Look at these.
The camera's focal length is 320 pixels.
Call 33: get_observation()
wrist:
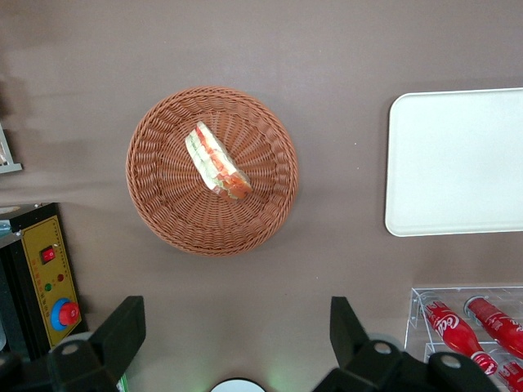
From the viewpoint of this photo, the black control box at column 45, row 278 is 55.6 centimetres away.
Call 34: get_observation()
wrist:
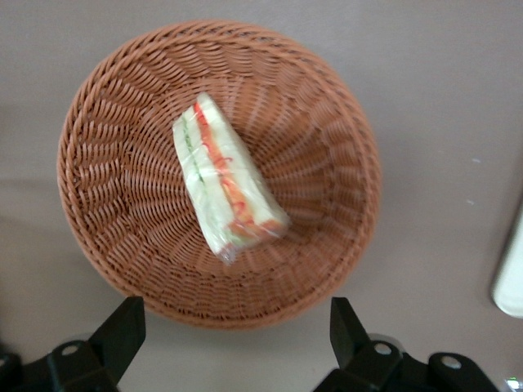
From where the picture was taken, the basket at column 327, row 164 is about 31.6 centimetres away.
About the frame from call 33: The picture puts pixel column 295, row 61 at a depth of 54.6 centimetres.
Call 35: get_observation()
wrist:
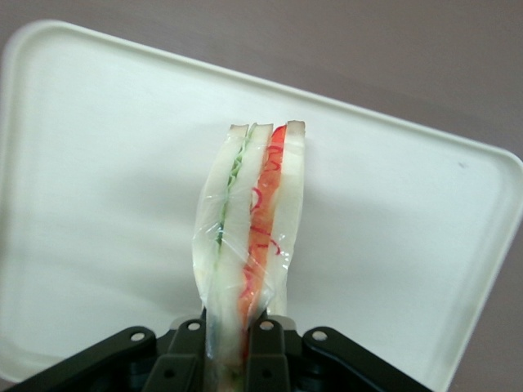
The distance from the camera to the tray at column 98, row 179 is 22.8 centimetres.
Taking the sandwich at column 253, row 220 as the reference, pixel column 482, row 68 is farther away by 9.9 centimetres.
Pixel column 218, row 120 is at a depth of 22.6 centimetres.
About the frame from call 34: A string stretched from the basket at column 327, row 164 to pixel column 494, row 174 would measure 17.8 centimetres.
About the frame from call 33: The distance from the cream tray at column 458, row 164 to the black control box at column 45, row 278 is 77.5 centimetres.
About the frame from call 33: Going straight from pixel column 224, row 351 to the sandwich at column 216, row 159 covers 44.0 centimetres.
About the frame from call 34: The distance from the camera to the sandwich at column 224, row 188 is 22.8 centimetres.
